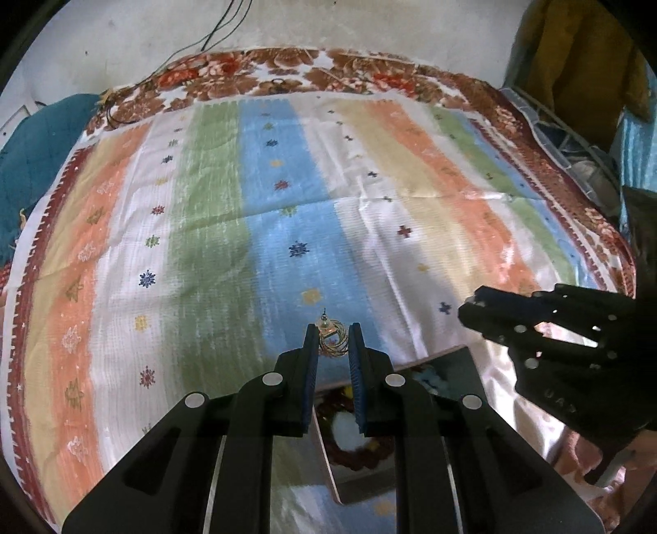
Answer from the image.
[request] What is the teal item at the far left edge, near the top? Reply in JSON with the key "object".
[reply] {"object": "cushion"}
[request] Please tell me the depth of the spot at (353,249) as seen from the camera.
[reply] about 29.7 cm
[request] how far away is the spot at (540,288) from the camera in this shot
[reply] about 32.0 cm
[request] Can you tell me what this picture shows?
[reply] A black robot gripper holds a small gold-coloured piece of jewellery above a box on a colourful striped cloth with little star-like motifs, while another black gripper reaches in from the right.
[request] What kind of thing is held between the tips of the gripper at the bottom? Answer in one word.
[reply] Jewellery
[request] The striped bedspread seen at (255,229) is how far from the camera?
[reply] about 29.5 cm
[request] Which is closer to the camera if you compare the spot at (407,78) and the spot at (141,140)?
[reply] the spot at (141,140)
